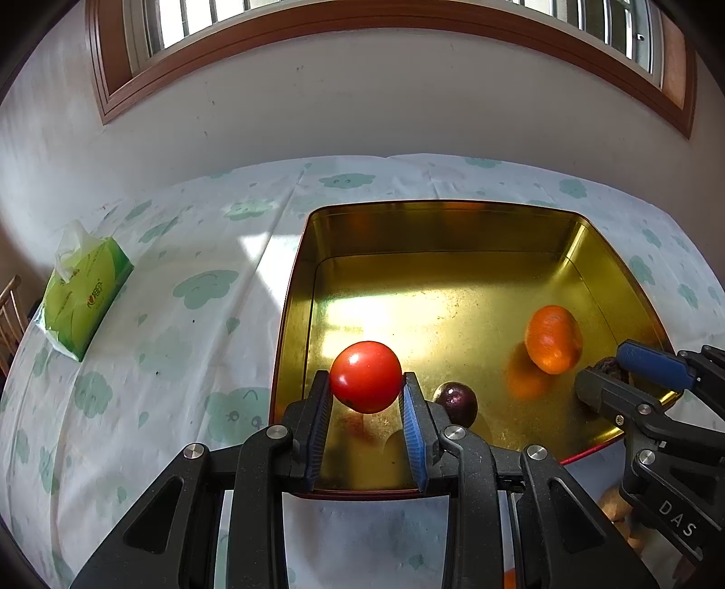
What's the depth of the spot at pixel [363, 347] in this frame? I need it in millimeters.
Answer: Maybe 113 millimeters.
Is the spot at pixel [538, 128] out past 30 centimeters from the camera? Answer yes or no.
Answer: yes
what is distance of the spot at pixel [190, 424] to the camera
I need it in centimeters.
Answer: Approximately 13.9 centimeters.
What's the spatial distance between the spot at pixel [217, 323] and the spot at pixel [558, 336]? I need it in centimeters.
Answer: approx 22.9 centimeters
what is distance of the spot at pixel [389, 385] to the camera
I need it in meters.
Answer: The spot at pixel [389, 385] sits about 0.107 meters away.
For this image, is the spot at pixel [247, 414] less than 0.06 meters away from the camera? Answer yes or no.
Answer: no
